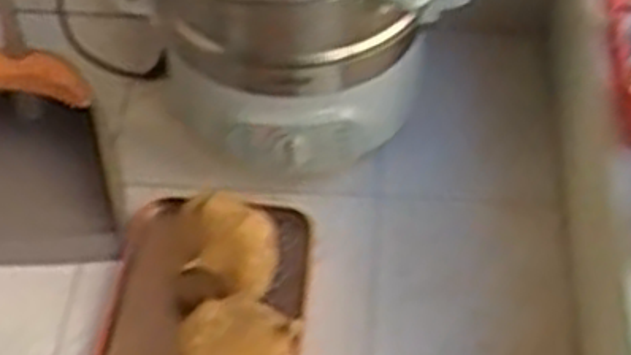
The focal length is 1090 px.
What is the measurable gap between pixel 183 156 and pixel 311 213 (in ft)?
0.538

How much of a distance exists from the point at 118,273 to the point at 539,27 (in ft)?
1.767

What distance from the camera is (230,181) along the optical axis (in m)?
1.194

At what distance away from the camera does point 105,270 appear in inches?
43.43

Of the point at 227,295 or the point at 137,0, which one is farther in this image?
the point at 137,0

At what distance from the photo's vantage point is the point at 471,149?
116.6 centimetres

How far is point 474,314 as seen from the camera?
1071 millimetres

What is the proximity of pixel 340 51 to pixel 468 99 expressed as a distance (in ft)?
0.619

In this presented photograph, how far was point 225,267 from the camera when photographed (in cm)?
101.7

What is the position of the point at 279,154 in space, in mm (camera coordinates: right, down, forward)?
(-37, -24, 1128)

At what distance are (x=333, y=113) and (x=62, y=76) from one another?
29.5 cm

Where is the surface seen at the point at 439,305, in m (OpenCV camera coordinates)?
(0.124, 0.127, 1.084)

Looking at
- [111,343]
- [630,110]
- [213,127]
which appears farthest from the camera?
[213,127]

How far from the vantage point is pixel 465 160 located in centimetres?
116.5

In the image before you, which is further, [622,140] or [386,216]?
[386,216]

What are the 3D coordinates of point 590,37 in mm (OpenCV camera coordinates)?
(279, -142, 1120)

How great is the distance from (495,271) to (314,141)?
22.4 centimetres

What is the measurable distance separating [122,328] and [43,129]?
273 millimetres

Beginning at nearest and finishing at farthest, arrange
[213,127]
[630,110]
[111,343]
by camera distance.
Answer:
1. [630,110]
2. [111,343]
3. [213,127]

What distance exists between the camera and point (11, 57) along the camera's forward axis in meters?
1.182

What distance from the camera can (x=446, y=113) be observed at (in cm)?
117.9

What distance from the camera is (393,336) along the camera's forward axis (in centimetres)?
107.1
